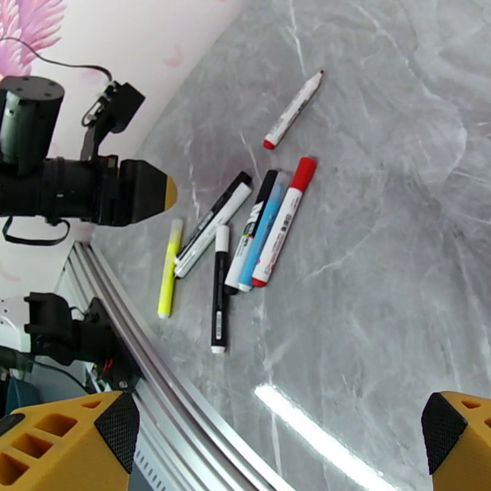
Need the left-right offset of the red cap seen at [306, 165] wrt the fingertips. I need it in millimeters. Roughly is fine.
right by 28 millimeters

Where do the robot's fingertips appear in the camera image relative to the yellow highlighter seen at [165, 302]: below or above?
below

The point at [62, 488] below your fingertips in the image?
yes

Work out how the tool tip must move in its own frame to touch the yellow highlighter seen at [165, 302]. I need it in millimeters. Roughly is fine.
left by 144 millimeters, down by 164 millimeters, forward by 275 millimeters

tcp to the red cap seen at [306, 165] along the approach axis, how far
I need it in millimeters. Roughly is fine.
around 298 millimeters

